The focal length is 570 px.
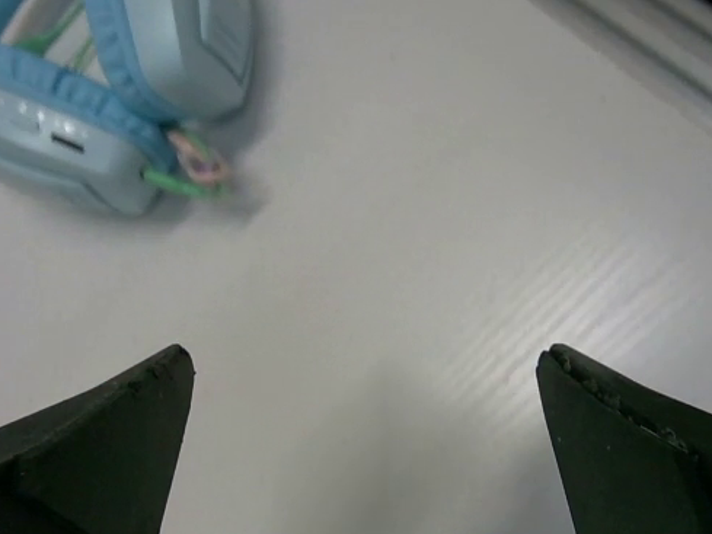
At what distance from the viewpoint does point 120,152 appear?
0.258 meters

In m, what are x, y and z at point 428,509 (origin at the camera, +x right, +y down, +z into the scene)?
(0.030, 0.101, 0.236)

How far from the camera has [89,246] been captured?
33.0 centimetres

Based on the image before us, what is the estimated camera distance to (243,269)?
0.957 ft

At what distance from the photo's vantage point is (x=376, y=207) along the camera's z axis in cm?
27.4

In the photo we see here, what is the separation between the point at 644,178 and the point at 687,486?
0.617 feet

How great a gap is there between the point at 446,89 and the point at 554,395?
0.598 ft

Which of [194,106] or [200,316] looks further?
[200,316]

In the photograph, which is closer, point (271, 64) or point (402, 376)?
point (402, 376)

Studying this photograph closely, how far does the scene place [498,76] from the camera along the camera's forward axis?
0.268 metres

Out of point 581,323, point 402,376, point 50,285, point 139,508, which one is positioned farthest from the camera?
point 50,285

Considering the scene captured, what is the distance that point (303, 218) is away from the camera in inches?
11.28

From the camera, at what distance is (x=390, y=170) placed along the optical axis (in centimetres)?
27.6

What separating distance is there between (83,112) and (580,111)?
0.220 metres

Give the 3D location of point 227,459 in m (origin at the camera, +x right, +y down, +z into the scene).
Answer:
(-0.061, 0.091, 0.272)

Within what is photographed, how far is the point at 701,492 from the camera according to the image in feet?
0.246

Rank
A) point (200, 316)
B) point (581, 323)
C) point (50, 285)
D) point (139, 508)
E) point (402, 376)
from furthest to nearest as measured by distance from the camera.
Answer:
point (50, 285)
point (200, 316)
point (402, 376)
point (581, 323)
point (139, 508)

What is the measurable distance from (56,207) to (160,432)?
270 mm

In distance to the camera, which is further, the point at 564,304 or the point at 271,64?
the point at 271,64

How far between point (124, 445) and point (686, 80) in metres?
0.256

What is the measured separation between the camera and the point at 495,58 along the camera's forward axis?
0.270 metres

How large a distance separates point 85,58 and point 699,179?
1.161 feet

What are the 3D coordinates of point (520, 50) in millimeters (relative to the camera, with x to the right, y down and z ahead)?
(78, -102, 267)
